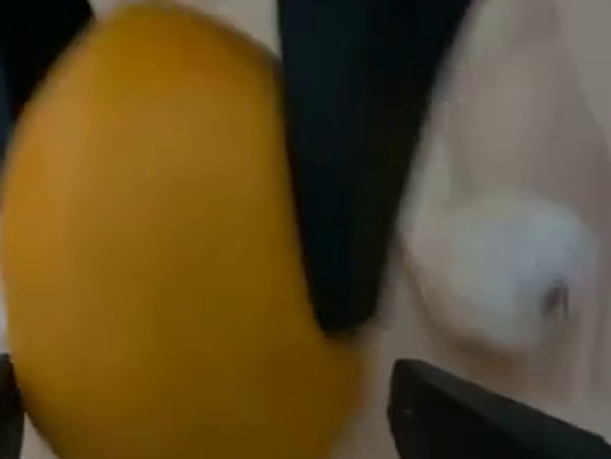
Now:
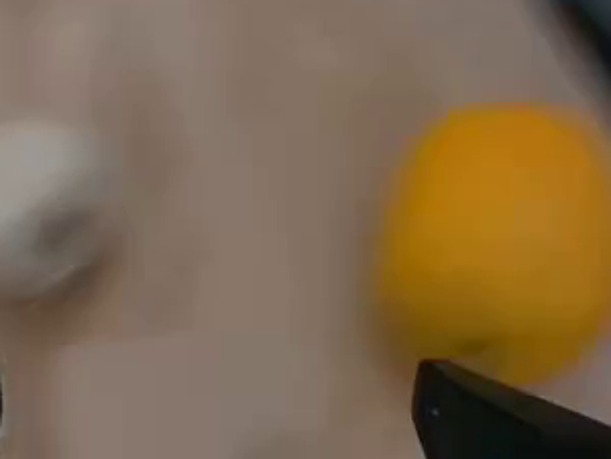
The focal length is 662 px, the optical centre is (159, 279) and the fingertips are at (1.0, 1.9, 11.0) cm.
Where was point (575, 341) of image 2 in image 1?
out of view
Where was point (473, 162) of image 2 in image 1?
out of view
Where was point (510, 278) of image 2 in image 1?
out of view
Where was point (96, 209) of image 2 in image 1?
[569, 284]
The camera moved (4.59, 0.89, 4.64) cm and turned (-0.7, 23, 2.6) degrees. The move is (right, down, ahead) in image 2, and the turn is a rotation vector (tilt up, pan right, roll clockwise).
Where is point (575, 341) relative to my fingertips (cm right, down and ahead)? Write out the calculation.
In image 1: out of view, so can't triangulate
Estimated depth ≈ 14.0 cm
Right of the camera = (x - centre x) * depth / focal length = (575 - 159) * 14.0 / 662 = 8.8 cm
Down from the camera = (y - centre y) * depth / focal length = (341 - 279) * 14.0 / 662 = 1.3 cm
Offset = (right, down, depth) - fingertips = (8.8, 1.3, 14.0) - (1.0, 1.9, 11.0) = (7.8, -0.6, 3.0) cm
If I closed now, would that point be between the fingertips? no
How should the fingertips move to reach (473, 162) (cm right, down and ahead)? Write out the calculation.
In image 1: out of view, so can't triangulate
Estimated depth ≈ 14.7 cm
Right of the camera = (x - centre x) * depth / focal length = (473 - 159) * 14.7 / 662 = 7.0 cm
Down from the camera = (y - centre y) * depth / focal length = (162 - 279) * 14.7 / 662 = -2.6 cm
Offset = (right, down, depth) - fingertips = (7.0, -2.6, 14.7) - (1.0, 1.9, 11.0) = (6.0, -4.5, 3.7) cm
If I closed now, would that point be between the fingertips? no
